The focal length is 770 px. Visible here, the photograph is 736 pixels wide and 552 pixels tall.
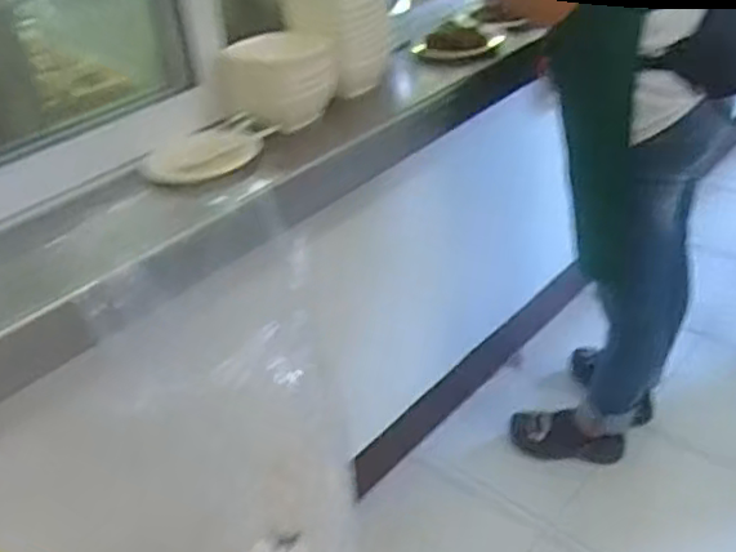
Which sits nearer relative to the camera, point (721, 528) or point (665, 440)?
point (721, 528)

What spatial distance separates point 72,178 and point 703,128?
0.932 metres

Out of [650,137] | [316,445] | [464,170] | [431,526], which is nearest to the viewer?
[316,445]

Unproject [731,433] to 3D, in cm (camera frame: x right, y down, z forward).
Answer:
(80.2, 34.9, 172.2)

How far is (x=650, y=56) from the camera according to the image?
1.169m

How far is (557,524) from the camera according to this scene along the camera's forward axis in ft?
5.093

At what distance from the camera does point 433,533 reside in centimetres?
148.8

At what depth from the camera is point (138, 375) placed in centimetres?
86.8

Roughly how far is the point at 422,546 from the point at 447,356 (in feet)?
1.604

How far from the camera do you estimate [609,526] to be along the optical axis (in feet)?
5.081

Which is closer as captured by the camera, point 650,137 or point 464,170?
point 650,137

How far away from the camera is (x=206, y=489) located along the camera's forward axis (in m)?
1.000

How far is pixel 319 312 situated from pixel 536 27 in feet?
2.129

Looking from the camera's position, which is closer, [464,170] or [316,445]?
[316,445]

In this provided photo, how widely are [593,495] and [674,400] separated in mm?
360

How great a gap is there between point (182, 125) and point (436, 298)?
0.826 m

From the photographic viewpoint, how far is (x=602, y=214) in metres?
1.380

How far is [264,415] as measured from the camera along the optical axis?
1.005 meters

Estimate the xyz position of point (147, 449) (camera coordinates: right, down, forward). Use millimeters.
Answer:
(-265, 208, 914)

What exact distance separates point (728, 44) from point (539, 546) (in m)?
0.966

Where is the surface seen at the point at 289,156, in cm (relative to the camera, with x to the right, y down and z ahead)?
(-11.3, -17.1, 109.8)

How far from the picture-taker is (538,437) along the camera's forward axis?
1.688m

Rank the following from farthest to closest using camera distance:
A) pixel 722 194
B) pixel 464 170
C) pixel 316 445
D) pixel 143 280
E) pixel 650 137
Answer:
pixel 722 194
pixel 464 170
pixel 650 137
pixel 316 445
pixel 143 280
